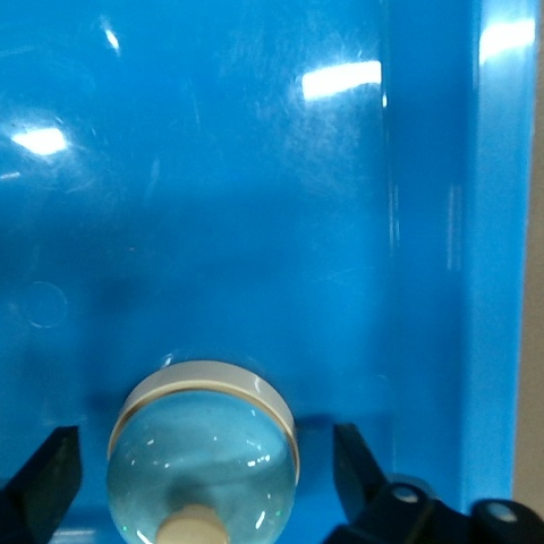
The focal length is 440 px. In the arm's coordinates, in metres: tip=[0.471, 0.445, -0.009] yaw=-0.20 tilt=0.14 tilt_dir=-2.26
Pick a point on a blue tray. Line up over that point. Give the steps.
Blue tray: pixel (122, 189)
Spot straight below the gripper: (206, 433)
Error right in the image: about -0.021 m
Error up in the image: about 0.091 m
Image right, in the arm's axes = (cos(yaw), sin(yaw)) = (cos(-0.20), sin(-0.20)) = (0.980, -0.199)
Image up, in the arm's axes = (-sin(yaw), cos(yaw)) = (0.199, 0.980)
Move = error right * image right + error up * image up = -0.021 * (0.980, -0.199) + 0.091 * (0.199, 0.980) = (-0.002, 0.093) m
New position = tip + move = (0.471, 0.445) + (-0.002, 0.093) = (0.469, 0.538) m
Length of the move = sqrt((-0.002)^2 + 0.093^2) = 0.093 m
Lined up already (within 0.02 m)? 0.093 >= 0.02, so no
